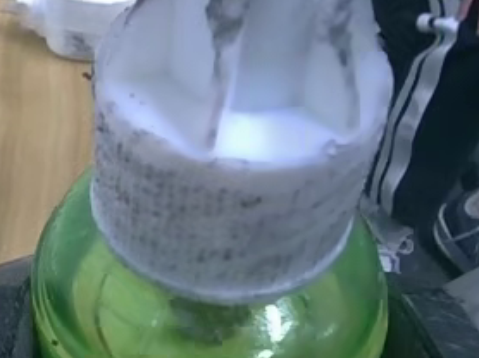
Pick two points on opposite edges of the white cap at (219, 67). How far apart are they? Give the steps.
True size: about 2.6 cm
Endpoints: (95, 67), (388, 67)
Size in pixels = 388 - 95 = 293 px
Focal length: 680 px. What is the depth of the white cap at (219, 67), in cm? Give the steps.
Distance = focal length * true size / size in pixels = 680 * 2.6 / 293 = 6.0 cm
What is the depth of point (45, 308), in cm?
7.6
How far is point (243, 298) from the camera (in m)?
0.06
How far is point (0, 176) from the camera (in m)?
0.32
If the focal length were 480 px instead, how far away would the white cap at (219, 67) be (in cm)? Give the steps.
Distance = focal length * true size / size in pixels = 480 * 2.6 / 293 = 4.3 cm
